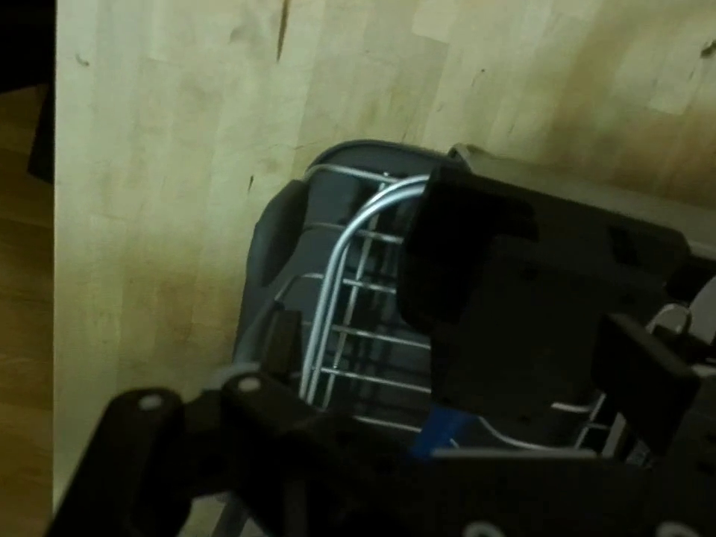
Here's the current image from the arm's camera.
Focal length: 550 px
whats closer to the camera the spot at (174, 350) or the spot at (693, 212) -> spot at (693, 212)
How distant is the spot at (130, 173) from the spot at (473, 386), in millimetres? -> 240
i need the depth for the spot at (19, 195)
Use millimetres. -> 1221
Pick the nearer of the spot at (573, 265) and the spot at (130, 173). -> spot at (573, 265)
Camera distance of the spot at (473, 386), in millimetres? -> 217
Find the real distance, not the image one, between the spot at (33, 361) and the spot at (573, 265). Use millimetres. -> 1556
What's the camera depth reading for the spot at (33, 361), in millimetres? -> 1412
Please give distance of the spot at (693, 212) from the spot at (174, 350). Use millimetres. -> 335
